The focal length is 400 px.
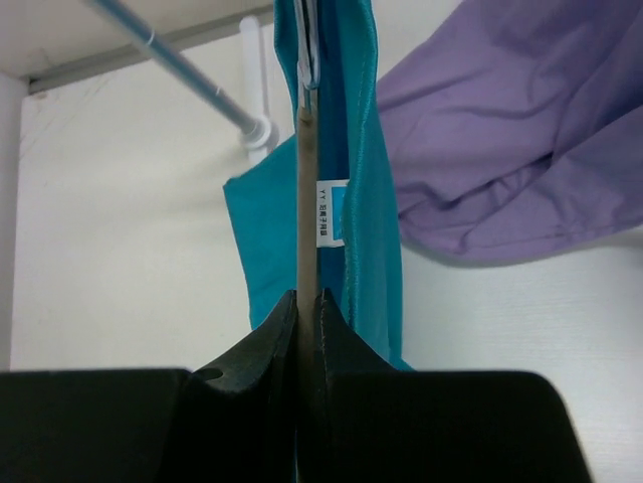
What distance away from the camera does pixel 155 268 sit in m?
0.649

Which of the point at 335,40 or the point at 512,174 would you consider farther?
the point at 512,174

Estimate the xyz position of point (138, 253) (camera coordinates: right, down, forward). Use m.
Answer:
(-0.311, 0.015, 0.664)

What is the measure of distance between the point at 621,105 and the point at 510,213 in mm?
147

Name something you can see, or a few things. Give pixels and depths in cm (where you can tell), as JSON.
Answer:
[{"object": "purple t-shirt", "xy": [502, 151], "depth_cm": 48.1}, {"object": "hanger", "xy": [306, 191]}]

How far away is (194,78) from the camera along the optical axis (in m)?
0.428

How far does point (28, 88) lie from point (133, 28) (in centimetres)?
66.9

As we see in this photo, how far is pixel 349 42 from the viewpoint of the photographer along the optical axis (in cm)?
13.3

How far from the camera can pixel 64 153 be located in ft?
2.461

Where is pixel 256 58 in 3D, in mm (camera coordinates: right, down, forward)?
(-103, -285, 607)

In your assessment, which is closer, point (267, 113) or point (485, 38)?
point (485, 38)

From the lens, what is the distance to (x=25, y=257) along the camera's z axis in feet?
2.470

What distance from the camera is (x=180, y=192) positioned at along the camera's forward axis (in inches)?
25.55

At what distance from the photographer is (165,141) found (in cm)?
67.2

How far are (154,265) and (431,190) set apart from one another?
0.454 meters

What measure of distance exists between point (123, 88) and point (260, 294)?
18.73 inches

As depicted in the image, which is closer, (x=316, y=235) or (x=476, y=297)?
(x=316, y=235)

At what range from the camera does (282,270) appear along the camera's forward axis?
21.93 inches
